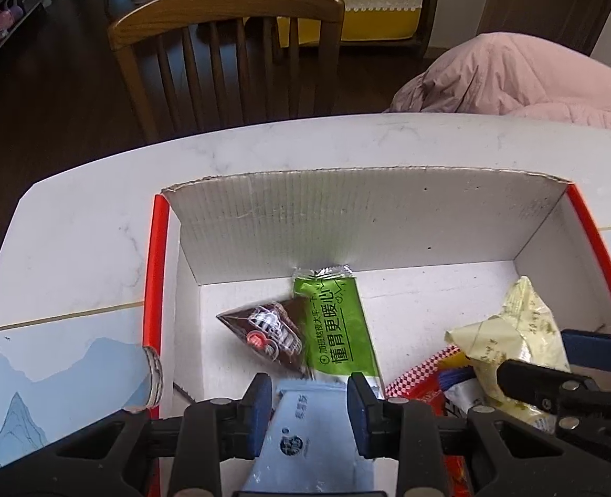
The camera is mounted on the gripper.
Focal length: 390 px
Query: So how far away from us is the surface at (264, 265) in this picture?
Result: 29.1 cm
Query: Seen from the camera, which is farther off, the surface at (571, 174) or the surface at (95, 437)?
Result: the surface at (571, 174)
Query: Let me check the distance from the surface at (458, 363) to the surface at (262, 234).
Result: 15.6 cm
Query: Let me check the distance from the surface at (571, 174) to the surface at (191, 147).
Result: 44.8 cm
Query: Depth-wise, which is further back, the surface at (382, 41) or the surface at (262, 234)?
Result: the surface at (382, 41)
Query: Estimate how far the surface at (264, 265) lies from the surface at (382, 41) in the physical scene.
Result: 181.5 cm
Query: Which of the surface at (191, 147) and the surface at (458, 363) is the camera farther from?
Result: the surface at (191, 147)
